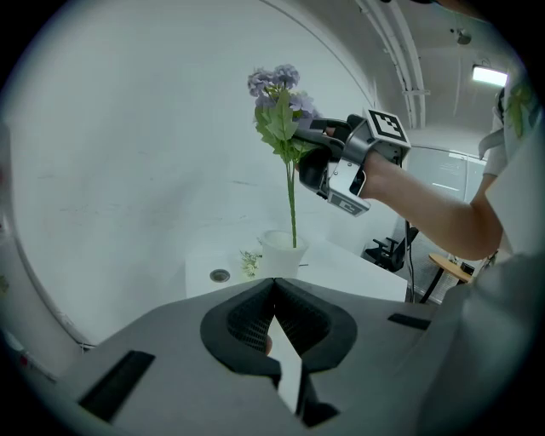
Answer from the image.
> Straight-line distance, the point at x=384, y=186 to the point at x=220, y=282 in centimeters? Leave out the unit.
50.2
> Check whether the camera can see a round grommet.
yes
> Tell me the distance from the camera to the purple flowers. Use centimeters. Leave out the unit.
15.0
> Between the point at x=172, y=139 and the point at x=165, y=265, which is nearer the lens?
point at x=172, y=139
